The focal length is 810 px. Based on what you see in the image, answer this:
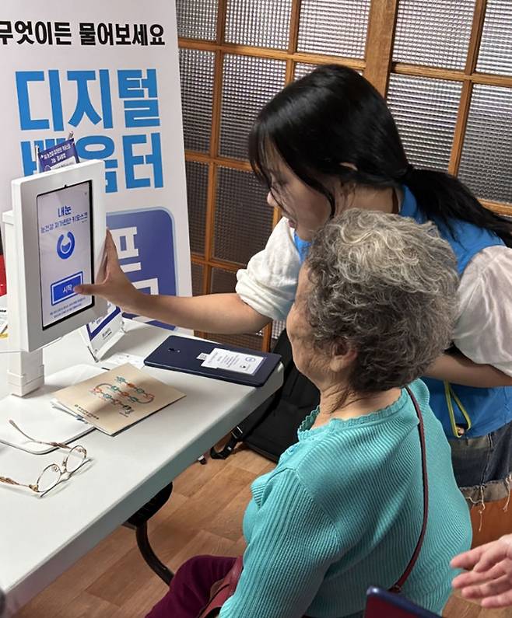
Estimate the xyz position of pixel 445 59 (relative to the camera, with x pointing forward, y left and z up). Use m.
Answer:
(2.67, -0.62, 0.82)

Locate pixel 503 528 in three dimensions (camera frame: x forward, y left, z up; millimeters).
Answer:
(2660, -811, -721)

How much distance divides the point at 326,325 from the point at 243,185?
202 cm

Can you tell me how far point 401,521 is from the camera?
118 cm

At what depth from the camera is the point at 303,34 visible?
288cm

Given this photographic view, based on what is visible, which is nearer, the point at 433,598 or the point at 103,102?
the point at 433,598

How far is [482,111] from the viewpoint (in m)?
2.65

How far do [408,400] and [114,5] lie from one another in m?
1.83

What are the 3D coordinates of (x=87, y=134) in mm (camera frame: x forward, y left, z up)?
(2582, 537, 556)

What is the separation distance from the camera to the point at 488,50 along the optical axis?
8.53 feet

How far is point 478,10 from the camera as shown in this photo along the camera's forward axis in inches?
101

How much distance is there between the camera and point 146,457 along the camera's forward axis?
1.48 meters

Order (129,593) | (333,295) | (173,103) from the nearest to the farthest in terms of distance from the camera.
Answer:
(333,295) < (129,593) < (173,103)

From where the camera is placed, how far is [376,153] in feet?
5.16

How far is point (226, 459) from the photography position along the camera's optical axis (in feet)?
10.0

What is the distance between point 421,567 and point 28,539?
60 centimetres

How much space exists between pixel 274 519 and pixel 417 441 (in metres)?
0.25

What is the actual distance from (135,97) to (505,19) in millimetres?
1211

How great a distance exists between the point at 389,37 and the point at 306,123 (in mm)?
1327

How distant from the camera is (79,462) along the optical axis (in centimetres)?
145

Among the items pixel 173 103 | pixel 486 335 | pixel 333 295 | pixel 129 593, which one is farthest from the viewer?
pixel 173 103
